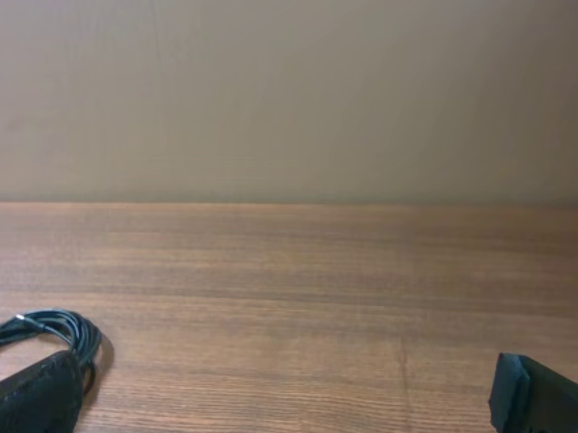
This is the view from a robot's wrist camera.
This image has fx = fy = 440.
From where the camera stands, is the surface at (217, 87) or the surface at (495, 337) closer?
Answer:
the surface at (495, 337)
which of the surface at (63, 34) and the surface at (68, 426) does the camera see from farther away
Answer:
the surface at (63, 34)
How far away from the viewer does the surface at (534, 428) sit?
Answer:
0.082 m
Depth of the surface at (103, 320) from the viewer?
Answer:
0.410 m
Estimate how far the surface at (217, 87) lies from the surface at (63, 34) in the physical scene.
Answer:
0.213 m
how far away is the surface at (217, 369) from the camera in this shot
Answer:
0.349 m
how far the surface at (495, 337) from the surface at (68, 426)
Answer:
0.366 m
